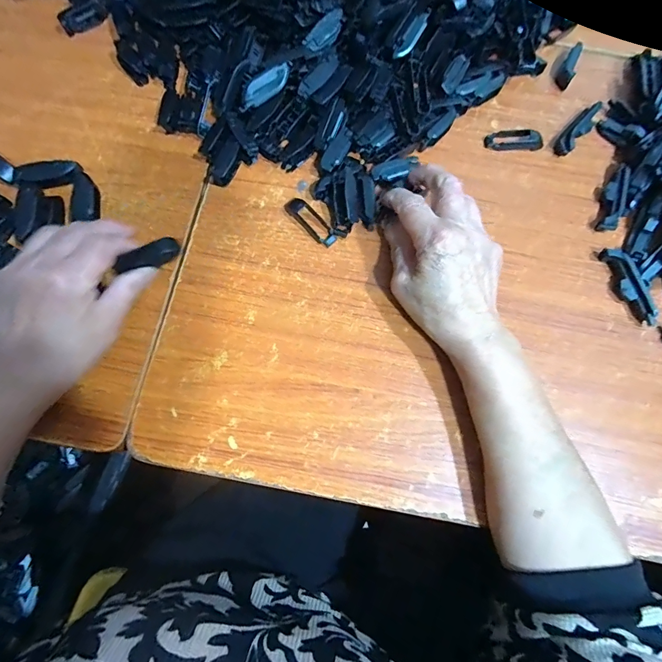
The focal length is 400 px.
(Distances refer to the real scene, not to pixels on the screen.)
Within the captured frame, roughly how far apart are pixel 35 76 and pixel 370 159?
1.159ft

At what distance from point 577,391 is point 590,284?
10.2 centimetres

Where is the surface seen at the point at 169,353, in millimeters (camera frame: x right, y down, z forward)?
(-133, 19, 330)

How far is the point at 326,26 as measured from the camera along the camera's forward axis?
372mm

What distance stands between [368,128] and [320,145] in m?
0.05

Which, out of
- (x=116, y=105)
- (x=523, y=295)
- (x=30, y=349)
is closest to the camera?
(x=30, y=349)

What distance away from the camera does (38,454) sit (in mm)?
727

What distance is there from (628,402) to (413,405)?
18.3cm

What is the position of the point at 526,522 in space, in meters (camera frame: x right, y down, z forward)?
(0.130, 0.127, 0.266)

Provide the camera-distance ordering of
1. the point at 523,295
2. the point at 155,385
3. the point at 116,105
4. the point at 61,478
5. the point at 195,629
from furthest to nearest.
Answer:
the point at 61,478 → the point at 116,105 → the point at 523,295 → the point at 155,385 → the point at 195,629

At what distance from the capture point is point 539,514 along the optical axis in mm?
263

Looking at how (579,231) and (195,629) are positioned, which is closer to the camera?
(195,629)

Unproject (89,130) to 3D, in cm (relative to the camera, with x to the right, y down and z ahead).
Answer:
(-23.8, -19.7, 39.5)

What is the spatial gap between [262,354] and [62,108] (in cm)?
32.6

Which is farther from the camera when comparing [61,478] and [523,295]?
[61,478]

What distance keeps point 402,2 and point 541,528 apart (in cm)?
46.2

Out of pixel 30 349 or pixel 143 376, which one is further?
pixel 143 376

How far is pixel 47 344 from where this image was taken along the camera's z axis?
0.28 meters

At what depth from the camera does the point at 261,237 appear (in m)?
0.36

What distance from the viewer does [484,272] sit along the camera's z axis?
1.016 ft

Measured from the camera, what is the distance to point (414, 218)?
30.9 centimetres

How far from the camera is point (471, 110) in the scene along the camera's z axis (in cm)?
41.7

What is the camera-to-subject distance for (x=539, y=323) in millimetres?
353
